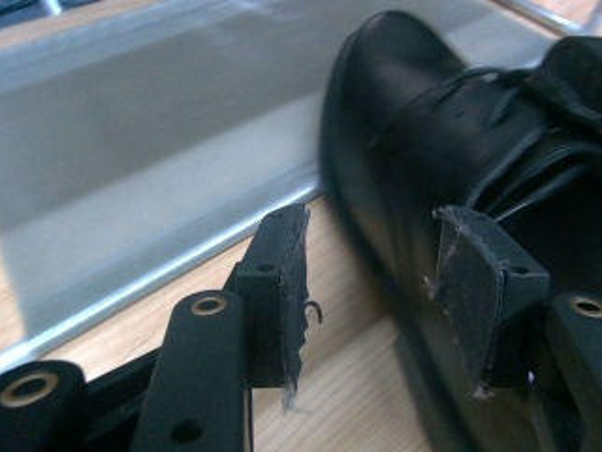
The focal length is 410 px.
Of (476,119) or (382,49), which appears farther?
(382,49)

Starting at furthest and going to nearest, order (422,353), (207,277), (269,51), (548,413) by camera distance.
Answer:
(269,51), (207,277), (422,353), (548,413)

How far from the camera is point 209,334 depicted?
6.6 cm

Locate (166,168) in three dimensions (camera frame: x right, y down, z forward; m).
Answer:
(-0.085, -0.037, 0.269)

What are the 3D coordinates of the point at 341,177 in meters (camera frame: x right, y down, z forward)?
(0.022, -0.026, 0.221)

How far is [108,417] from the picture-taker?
0.066 metres

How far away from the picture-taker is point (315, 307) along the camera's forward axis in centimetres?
20.8

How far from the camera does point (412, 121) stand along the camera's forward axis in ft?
0.545

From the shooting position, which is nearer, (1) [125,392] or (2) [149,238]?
(1) [125,392]

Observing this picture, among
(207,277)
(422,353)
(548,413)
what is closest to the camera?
(548,413)

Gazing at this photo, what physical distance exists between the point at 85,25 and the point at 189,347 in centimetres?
40.3

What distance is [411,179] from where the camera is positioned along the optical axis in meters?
0.160

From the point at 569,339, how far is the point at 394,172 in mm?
119

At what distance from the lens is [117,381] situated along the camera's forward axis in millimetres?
69

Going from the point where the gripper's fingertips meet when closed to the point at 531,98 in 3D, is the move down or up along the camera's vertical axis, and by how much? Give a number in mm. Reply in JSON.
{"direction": "up", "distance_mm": 45}

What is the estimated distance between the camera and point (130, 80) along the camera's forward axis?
1.065ft

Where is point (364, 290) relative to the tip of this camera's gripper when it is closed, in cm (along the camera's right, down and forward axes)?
(1.3, 3.2, 10.2)

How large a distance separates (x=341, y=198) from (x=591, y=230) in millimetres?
125

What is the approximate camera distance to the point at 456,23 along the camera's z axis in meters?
0.352

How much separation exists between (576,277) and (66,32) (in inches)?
16.53

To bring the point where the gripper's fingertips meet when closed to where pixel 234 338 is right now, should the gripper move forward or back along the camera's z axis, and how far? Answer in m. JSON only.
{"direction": "back", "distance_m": 0.045}

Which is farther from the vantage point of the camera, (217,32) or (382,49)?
(217,32)

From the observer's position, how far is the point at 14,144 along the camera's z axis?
29.0 cm

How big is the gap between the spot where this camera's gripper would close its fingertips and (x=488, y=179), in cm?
4.0

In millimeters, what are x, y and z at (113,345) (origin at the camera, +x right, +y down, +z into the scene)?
(-90, 58, 206)

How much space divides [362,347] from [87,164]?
21.0 cm

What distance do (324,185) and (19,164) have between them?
199 millimetres
